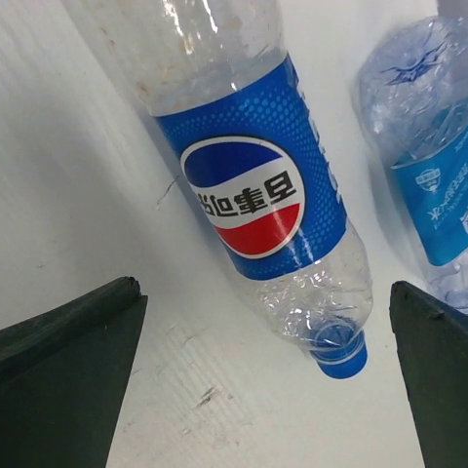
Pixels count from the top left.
Question: Which of the blue cap at (x=339, y=356) or the round logo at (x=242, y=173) could be slid left, as the camera sees it, without getting any closer to the other? Return JSON.
Answer: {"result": "the round logo"}

Question: Would the centre of the photo get closer to the blue cap at (x=339, y=356) if the blue cap at (x=339, y=356) were nudged slightly leftward? Return JSON.
Answer: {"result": "yes"}

Question: If a scanner read this picture from top to bottom, which of the blue cap at (x=339, y=356) or the round logo would get scanned last? Return JSON.
Answer: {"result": "the blue cap"}

Question: Suppose a cable pulls the blue cap at (x=339, y=356) and the round logo toward the lens at the same speed. Does the blue cap at (x=339, y=356) arrive first? Return JSON.
Answer: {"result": "no"}

